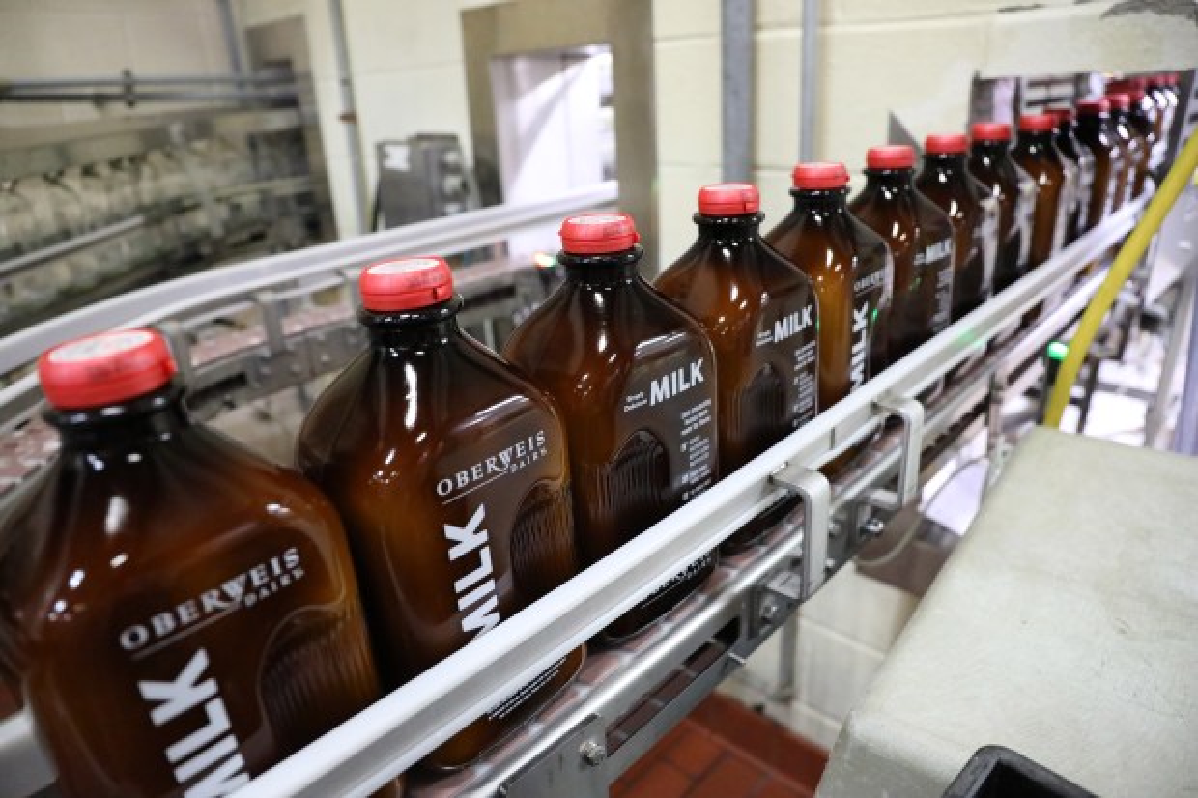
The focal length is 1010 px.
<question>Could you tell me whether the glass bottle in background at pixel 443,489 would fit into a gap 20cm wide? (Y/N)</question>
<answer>Y.</answer>
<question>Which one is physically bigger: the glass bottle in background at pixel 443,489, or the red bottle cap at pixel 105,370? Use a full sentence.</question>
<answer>Out of the glass bottle in background at pixel 443,489 and the red bottle cap at pixel 105,370, the one that is bigger in person is the glass bottle in background.</answer>
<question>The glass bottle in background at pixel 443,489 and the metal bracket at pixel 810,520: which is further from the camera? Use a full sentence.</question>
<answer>Comparing the metal bracket at pixel 810,520 and the glass bottle in background at pixel 443,489, the more distant object is the metal bracket.</answer>
